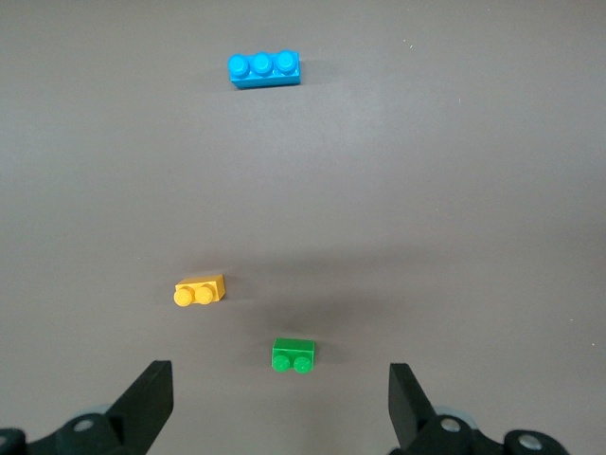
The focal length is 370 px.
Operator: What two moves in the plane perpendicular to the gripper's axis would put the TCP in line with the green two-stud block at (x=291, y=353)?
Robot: 12mm left, 152mm down.
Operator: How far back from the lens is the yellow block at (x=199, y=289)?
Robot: Approx. 524mm.
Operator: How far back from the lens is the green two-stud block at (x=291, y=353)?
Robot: Approx. 546mm.
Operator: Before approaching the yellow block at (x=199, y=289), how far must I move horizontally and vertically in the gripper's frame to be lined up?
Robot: 143mm left, 52mm down.
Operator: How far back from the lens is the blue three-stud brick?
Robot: Approx. 480mm.
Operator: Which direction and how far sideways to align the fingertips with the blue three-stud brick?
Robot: 51mm left.
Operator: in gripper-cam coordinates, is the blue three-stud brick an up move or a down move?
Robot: Up.
